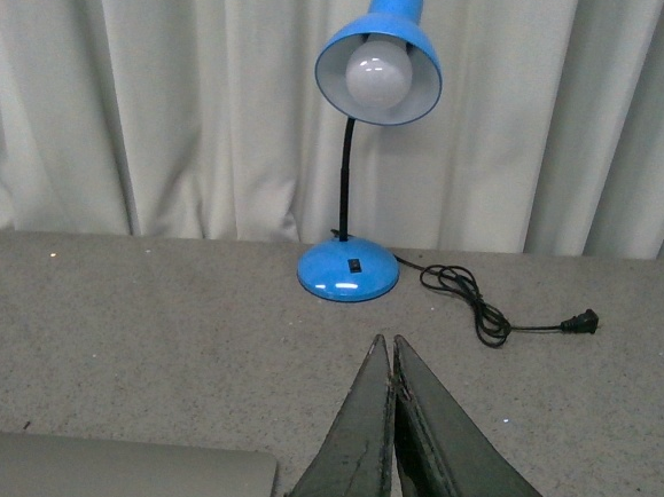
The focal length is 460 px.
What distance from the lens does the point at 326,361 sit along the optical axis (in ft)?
1.585

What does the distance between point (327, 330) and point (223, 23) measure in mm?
404

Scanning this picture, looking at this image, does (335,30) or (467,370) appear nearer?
(467,370)

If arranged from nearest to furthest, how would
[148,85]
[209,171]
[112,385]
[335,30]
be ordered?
[112,385], [335,30], [148,85], [209,171]

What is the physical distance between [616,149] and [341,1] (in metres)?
0.418

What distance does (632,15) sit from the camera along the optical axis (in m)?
0.507

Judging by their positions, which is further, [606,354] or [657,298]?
[657,298]

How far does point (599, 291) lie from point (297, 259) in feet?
1.324

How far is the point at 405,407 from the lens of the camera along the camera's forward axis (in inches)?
3.18

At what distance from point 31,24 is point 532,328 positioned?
27.57 inches

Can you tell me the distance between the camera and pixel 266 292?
58.9cm

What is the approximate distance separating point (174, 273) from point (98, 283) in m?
0.098

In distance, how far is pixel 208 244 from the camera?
0.689m

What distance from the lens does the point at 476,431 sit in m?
0.072

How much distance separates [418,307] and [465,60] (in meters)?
0.316

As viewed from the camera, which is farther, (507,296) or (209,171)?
(209,171)

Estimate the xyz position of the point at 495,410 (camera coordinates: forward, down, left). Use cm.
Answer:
(42.5, 15.3, -15.4)

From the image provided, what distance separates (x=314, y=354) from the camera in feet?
1.614

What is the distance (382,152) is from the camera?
606 millimetres

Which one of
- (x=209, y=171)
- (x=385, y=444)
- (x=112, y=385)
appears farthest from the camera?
(x=209, y=171)

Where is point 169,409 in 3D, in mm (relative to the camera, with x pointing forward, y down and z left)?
(431, 151, 153)

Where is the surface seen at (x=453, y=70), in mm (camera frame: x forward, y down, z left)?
(570, -226, -154)

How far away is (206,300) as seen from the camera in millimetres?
573
